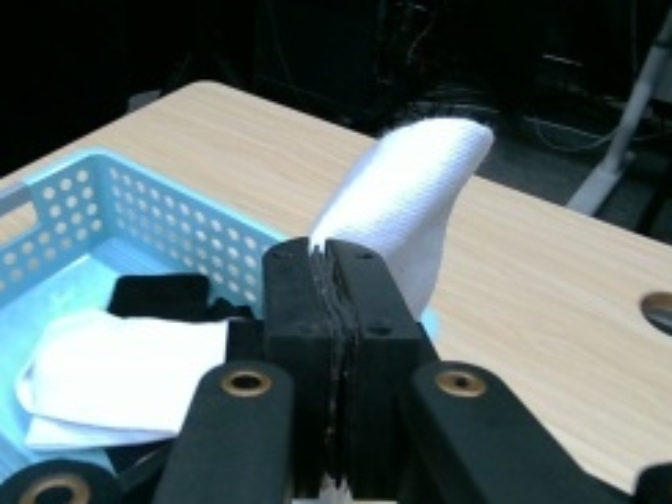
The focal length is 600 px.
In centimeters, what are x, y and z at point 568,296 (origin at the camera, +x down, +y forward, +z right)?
(3.3, 47.2, 17.2)

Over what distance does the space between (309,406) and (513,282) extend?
42.2 cm

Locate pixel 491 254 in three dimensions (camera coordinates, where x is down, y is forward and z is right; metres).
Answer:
(0.002, 0.503, 0.124)

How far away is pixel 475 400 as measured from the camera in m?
0.069

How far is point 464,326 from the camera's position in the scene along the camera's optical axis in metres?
0.441

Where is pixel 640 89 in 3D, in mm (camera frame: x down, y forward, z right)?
(-406, 1584, 750)

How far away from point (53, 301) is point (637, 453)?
39.7 centimetres

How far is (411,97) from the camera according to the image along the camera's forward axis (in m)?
2.040

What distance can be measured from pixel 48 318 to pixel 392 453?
39.3cm

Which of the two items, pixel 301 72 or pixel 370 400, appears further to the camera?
pixel 301 72

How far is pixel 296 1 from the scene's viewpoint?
5.077ft

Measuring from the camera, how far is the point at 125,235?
469 millimetres

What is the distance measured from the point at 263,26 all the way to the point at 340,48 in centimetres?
23.6

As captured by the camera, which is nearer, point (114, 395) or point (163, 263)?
point (114, 395)

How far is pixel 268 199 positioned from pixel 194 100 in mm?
217

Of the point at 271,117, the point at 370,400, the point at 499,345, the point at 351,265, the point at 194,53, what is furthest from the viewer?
the point at 194,53

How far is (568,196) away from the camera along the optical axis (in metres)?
1.743

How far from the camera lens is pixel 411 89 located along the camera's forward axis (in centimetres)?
200.4

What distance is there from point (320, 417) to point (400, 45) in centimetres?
212.4

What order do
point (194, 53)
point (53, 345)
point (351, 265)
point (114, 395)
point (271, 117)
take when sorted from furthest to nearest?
point (194, 53) → point (271, 117) → point (53, 345) → point (114, 395) → point (351, 265)

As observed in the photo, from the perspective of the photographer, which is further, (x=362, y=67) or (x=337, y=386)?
(x=362, y=67)

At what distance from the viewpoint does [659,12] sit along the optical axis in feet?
6.009

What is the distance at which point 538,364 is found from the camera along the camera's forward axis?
1.375 ft
